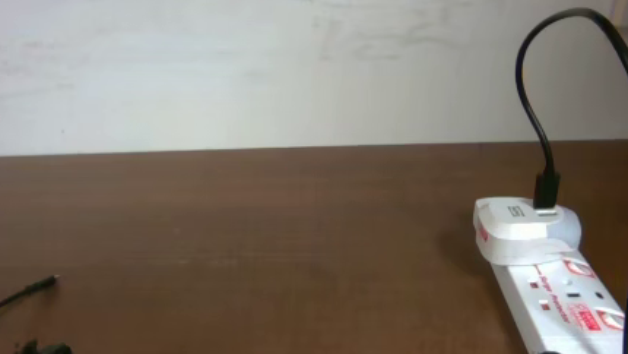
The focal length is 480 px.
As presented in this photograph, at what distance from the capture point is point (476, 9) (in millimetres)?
549

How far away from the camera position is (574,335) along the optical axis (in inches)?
11.35

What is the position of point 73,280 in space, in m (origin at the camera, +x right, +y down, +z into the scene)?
(-0.205, 0.088, 0.396)

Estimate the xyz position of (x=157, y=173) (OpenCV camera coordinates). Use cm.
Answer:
(-19.4, -0.4, 58.4)

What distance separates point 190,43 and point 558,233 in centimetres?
44.9

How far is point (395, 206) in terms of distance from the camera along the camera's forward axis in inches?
19.17

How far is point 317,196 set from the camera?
0.513 metres

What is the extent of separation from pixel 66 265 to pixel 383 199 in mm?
311

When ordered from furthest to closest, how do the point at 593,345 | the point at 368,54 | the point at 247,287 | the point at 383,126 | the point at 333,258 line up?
the point at 383,126 > the point at 368,54 > the point at 333,258 > the point at 247,287 > the point at 593,345

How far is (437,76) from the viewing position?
58.5cm

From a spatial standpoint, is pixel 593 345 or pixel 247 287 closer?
pixel 593 345

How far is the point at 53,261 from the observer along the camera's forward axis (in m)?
0.424

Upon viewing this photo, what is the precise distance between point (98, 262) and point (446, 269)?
30.5 cm

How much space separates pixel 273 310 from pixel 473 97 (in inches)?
15.25

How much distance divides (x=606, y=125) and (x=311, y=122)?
0.376 m

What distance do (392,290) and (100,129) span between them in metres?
0.459

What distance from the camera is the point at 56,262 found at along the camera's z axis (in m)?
0.422

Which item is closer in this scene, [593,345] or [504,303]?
[593,345]

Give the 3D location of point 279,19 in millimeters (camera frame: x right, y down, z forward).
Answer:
(-40, -183, 561)

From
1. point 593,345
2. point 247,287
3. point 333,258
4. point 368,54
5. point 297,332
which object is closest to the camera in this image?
point 593,345

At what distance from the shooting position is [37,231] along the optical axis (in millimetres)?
470

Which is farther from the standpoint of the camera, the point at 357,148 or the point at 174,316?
the point at 357,148

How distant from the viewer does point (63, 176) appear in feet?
1.923
